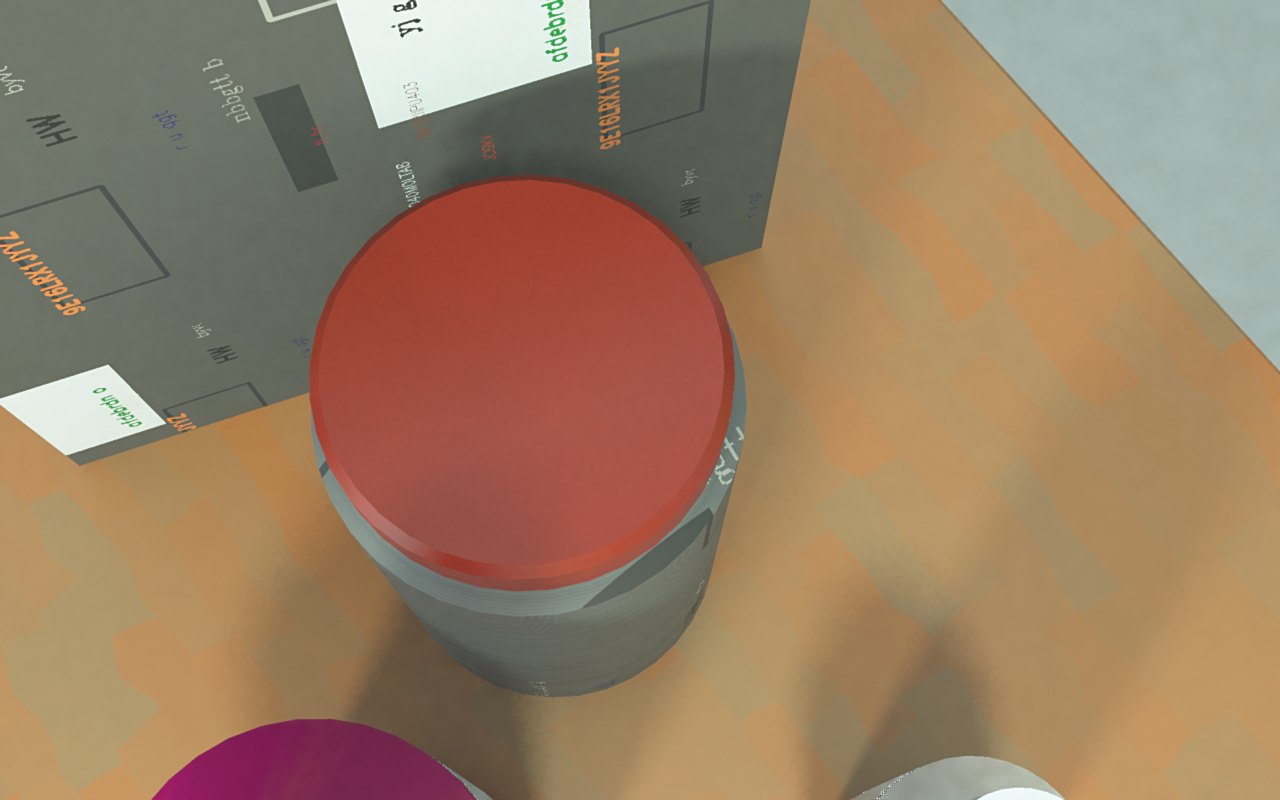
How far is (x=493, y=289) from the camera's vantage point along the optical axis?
0.284 metres

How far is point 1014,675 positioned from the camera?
413 millimetres

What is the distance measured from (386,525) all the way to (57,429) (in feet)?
0.534

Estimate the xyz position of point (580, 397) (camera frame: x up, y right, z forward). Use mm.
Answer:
(0, -10, 278)

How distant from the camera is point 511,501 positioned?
0.273m

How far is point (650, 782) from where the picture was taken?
1.327 feet

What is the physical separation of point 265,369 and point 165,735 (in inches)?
3.77

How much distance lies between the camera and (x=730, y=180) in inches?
15.54

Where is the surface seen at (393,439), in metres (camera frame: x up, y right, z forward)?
(-0.007, -0.042, 0.276)

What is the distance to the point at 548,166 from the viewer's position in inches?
13.91

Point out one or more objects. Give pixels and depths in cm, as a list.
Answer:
- jar (532, 426): 27.6 cm

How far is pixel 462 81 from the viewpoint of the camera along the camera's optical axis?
1.005 ft

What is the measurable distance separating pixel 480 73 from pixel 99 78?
0.072 m

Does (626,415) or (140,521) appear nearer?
(626,415)

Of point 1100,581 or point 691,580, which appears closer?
point 691,580

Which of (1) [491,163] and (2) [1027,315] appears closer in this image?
(1) [491,163]

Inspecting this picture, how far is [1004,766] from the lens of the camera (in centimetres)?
31.5

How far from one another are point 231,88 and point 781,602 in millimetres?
204
